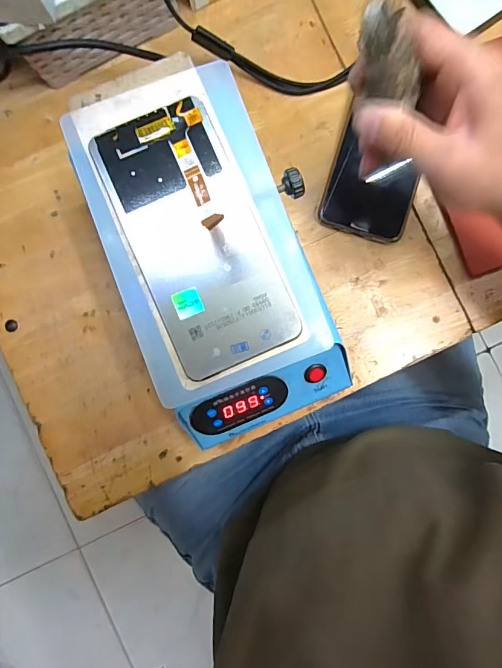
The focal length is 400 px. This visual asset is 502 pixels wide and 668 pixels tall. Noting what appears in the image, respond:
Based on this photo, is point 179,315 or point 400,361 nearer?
point 179,315

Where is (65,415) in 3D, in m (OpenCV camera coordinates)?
(-0.166, 0.073, 0.371)

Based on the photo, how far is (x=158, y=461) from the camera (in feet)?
1.21

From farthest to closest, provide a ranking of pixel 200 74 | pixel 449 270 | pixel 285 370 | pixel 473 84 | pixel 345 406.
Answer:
1. pixel 345 406
2. pixel 449 270
3. pixel 285 370
4. pixel 200 74
5. pixel 473 84

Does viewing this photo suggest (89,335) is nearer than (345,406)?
Yes

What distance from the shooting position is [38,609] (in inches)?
40.55

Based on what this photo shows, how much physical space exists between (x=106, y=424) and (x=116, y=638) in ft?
3.12

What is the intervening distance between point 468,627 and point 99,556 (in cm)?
105.9

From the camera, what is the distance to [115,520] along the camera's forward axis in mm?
1062

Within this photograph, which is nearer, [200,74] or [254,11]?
[200,74]

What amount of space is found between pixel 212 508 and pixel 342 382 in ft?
1.06

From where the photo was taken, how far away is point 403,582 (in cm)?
25.1

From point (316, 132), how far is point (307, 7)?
0.12m

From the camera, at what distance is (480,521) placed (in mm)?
272

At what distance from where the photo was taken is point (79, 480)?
37.0cm

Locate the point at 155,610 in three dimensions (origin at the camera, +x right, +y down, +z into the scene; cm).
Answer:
(-23.7, 69.5, 103.2)

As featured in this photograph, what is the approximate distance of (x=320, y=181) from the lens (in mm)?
371

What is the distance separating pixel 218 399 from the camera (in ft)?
0.98

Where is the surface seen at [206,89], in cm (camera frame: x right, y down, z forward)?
(-2.6, -14.6, 24.0)

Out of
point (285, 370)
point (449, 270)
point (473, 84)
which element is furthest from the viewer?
point (449, 270)

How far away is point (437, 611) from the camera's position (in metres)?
0.22

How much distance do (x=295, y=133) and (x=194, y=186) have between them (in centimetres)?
19.2

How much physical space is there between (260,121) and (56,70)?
18.4cm
